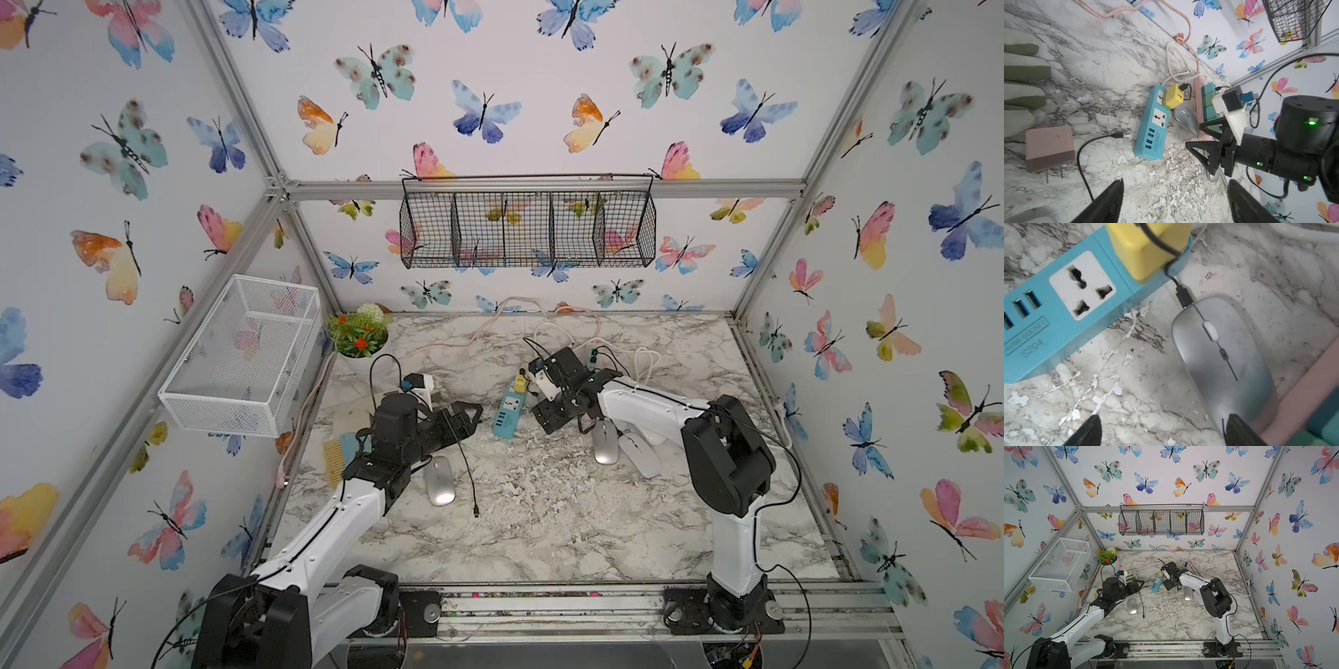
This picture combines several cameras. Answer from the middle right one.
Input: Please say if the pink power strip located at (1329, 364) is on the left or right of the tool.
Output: right
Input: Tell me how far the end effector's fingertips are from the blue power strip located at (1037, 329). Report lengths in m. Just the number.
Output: 0.098
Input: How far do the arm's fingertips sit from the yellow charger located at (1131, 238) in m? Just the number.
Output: 0.092
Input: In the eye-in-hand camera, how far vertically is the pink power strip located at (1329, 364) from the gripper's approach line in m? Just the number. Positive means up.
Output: 0.004
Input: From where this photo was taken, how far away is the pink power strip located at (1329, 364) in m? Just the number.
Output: 0.137
